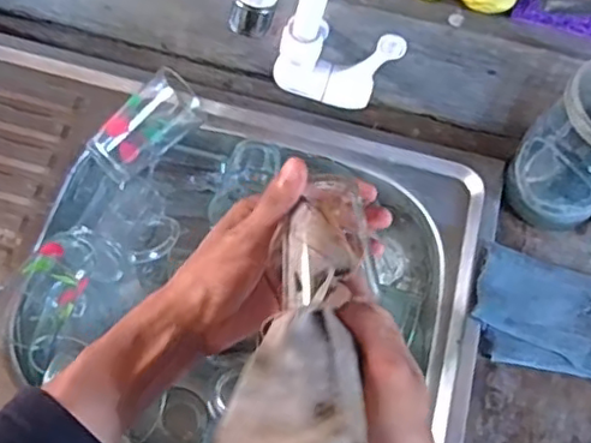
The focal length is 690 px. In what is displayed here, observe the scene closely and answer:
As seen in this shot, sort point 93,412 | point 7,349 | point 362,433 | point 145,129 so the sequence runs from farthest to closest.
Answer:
point 145,129
point 7,349
point 93,412
point 362,433

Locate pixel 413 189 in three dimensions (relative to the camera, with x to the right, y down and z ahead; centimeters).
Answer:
(11.6, -3.1, 70.4)

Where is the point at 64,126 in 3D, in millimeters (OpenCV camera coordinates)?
(-235, -95, 694)

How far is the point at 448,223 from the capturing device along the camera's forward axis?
694 millimetres

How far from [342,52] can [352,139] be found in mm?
86

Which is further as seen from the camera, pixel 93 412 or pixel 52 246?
pixel 52 246

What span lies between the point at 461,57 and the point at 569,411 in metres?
0.336

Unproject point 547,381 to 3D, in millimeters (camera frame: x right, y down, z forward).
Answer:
(223, 144, 629)

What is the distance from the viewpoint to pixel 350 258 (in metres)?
0.406

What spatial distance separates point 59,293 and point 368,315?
342mm

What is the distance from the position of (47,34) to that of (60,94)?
85 millimetres

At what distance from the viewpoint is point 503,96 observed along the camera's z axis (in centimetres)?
69.8

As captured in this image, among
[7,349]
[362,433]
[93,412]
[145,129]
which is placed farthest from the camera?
[145,129]

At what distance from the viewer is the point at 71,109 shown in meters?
0.705

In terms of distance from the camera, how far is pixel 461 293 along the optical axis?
65.2 centimetres

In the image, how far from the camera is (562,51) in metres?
0.642

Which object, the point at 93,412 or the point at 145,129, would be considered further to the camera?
the point at 145,129

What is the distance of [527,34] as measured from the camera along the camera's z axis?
64.4cm

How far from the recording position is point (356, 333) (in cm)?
38.8

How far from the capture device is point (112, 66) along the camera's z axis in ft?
2.366

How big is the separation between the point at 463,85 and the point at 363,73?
0.125m

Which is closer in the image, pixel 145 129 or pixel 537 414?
pixel 537 414

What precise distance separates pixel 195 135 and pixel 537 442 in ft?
1.411
